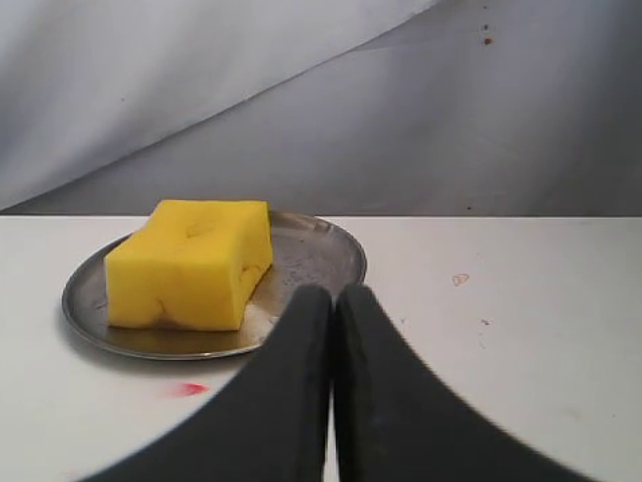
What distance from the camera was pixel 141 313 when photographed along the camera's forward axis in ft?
1.788

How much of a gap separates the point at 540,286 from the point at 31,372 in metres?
0.422

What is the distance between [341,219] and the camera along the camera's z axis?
0.735 metres

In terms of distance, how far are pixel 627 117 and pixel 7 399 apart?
813 millimetres

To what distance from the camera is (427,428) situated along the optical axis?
7.3 cm

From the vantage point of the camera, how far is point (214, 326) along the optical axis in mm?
540

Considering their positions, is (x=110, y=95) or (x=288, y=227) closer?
(x=288, y=227)

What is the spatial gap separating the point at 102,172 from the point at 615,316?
2.531ft

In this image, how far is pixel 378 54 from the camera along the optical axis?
2.932 feet

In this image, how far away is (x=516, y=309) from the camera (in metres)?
0.561

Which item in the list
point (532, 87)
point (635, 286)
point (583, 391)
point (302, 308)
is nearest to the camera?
point (302, 308)

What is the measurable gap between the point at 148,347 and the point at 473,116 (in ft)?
1.949

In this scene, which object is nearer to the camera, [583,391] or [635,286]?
[583,391]

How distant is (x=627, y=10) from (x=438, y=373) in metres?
0.603

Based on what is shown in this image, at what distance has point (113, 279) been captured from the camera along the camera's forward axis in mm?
536

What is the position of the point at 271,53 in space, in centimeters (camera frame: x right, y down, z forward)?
(-6.8, -26.0, 89.8)

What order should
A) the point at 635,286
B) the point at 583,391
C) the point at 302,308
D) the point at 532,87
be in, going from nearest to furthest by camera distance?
the point at 302,308, the point at 583,391, the point at 635,286, the point at 532,87

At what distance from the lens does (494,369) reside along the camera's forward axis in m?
0.488

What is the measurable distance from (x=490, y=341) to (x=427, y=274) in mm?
111

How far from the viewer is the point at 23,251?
27.40 inches

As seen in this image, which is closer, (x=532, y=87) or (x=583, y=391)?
(x=583, y=391)

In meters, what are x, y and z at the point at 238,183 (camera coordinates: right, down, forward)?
(-0.129, -0.090, 1.030)

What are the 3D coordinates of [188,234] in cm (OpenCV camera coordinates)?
(-11.2, -0.6, 56.3)
